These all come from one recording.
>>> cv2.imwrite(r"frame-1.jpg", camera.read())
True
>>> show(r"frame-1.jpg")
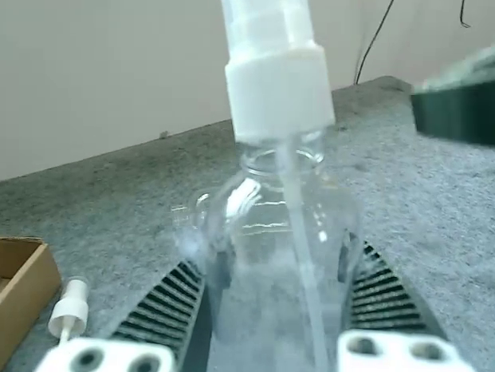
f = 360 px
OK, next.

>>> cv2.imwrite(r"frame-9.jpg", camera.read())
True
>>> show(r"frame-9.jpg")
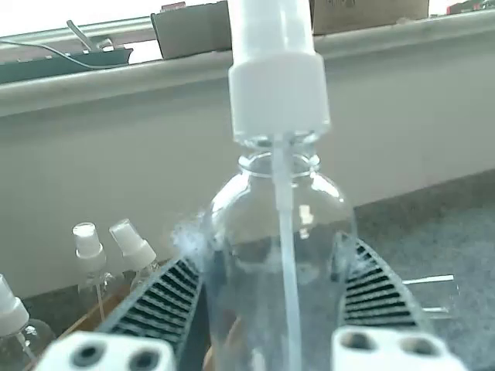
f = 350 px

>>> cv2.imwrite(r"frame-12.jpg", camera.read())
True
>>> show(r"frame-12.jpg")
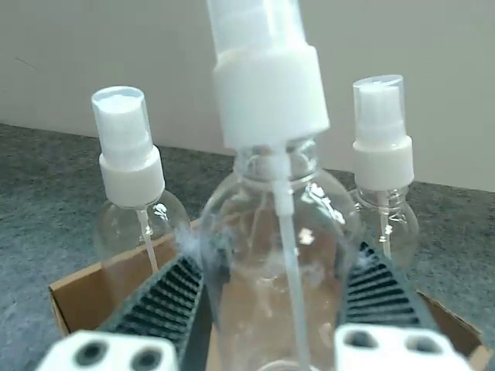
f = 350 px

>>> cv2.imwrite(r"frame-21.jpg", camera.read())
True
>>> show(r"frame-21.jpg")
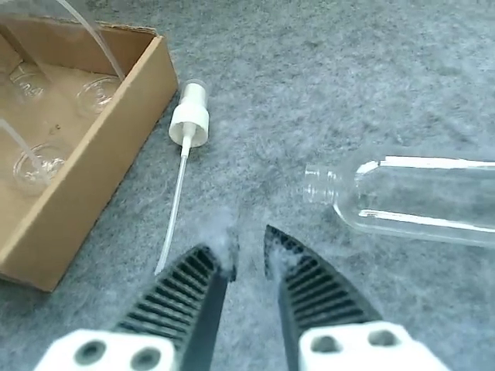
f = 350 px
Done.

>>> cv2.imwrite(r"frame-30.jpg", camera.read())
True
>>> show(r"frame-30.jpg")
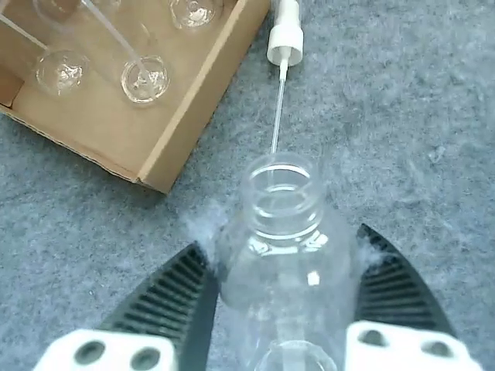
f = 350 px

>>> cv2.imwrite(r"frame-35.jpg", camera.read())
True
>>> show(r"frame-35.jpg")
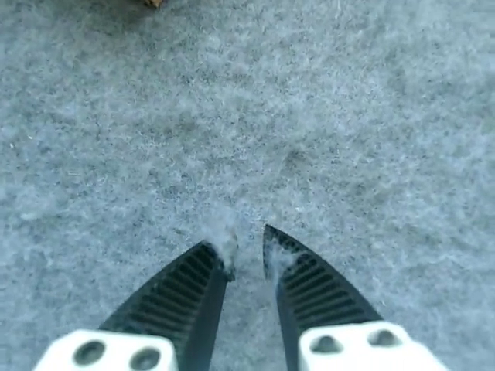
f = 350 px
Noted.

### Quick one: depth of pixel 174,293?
9.3 cm

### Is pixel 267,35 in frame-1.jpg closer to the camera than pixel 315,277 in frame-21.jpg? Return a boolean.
True

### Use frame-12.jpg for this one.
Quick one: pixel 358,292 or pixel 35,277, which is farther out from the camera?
Pixel 35,277

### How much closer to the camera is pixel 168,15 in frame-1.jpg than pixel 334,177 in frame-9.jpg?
9.0 cm

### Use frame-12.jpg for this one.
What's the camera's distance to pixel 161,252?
15.9 cm

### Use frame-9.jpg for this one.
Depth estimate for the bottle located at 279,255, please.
8.2 cm

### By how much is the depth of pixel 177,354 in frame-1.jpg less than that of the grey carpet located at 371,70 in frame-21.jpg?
14.7 cm

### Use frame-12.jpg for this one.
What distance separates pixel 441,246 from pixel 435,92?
12.9 cm

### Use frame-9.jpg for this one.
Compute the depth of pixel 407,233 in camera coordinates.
46.8 cm

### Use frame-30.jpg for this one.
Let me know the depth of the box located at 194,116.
20.7 cm

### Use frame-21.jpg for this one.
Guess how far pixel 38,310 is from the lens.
17.6 cm

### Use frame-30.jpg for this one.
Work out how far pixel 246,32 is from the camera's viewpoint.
22.3 cm

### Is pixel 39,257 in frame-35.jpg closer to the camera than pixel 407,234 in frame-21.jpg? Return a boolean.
True

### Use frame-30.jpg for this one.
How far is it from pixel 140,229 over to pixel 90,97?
10.3 cm

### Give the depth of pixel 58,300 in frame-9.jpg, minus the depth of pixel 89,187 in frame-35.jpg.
33.3 cm

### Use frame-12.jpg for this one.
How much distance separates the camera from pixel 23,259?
25.3 cm

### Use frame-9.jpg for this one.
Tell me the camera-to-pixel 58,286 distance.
47.5 cm

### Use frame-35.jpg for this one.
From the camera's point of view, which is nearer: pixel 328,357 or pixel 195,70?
Pixel 328,357

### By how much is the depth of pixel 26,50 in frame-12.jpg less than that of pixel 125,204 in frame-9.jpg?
10.3 cm

